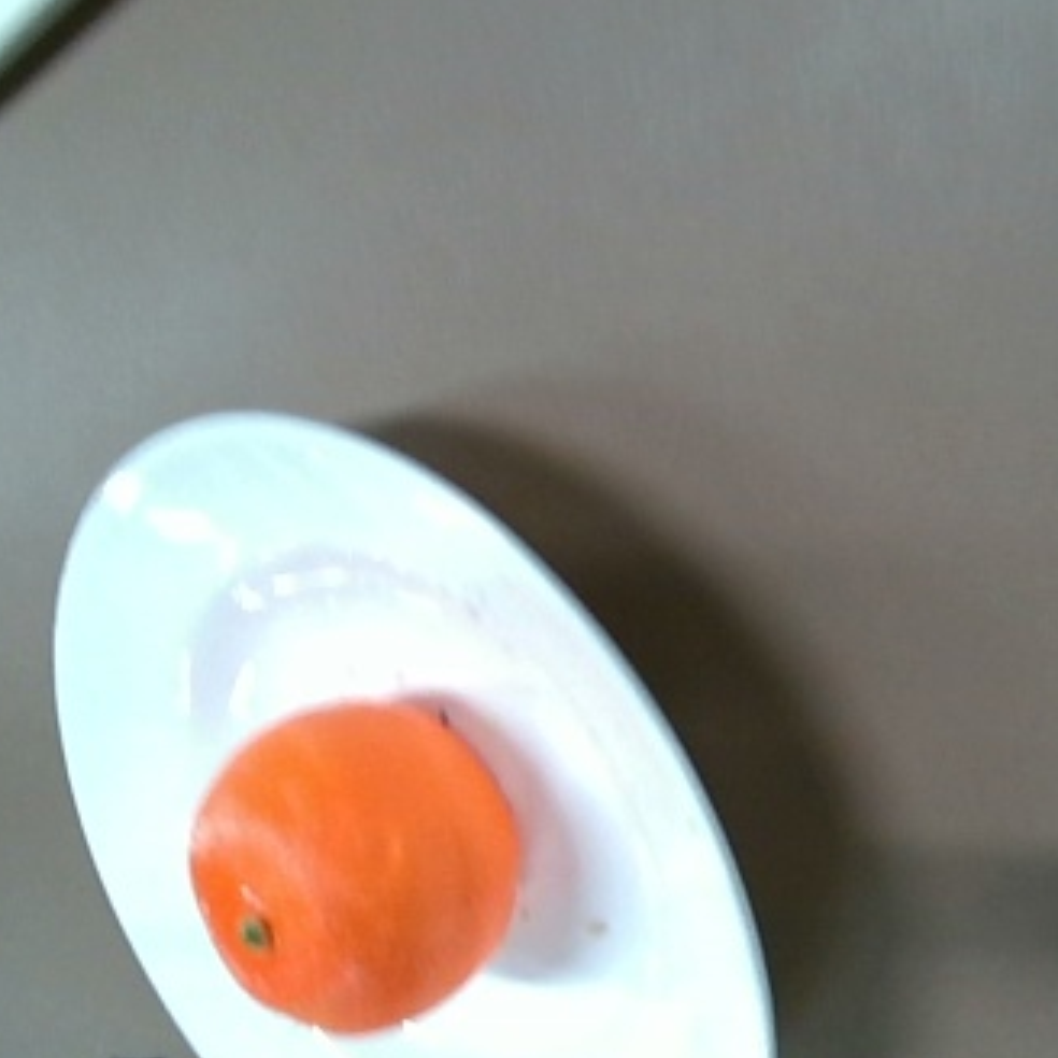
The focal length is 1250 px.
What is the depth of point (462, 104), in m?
0.231
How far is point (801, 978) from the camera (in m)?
0.258
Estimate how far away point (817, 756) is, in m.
0.236
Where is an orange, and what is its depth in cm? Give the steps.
Position in the image: (353, 840)
Edges: (211, 938), (500, 794)
Size in pixels = √((500 − 211)² + (938 − 794)²) = 323 px
Real size ≈ 6.7 cm
Depth = focal length × real size ÷ size in pixels = 1250 × 6.7 ÷ 323 = 25.9 cm
